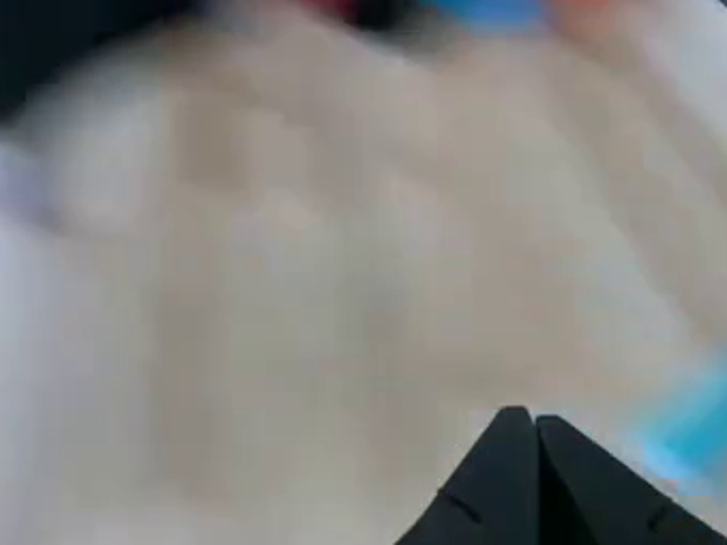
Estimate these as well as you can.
[request] which of point column 63, row 284 and point column 172, row 451 does the camera see from farther away
Reply in plain English.
[reply] Comparing point column 63, row 284 with point column 172, row 451, the object at greater depth is point column 63, row 284.
[request] In terms of depth, which comes first from the camera: point column 612, row 269 or point column 590, row 410? Reply in plain English.
[reply] Of point column 612, row 269 and point column 590, row 410, the lower depth value goes to point column 590, row 410.
[request] How far away does point column 695, row 204 sit from the point where this was shot? Reply in plain English.
[reply] In this image, the depth of point column 695, row 204 is roughly 28.1 centimeters.
[request] How far does point column 695, row 204 sit from point column 524, row 389? Reply in plain English.
[reply] distance from point column 524, row 389 to point column 695, row 204 is roughly 12.2 centimeters
[request] How far is point column 374, row 539 to point column 590, row 410? Reply in plain English.
[reply] Point column 374, row 539 and point column 590, row 410 are 8.1 centimeters apart.
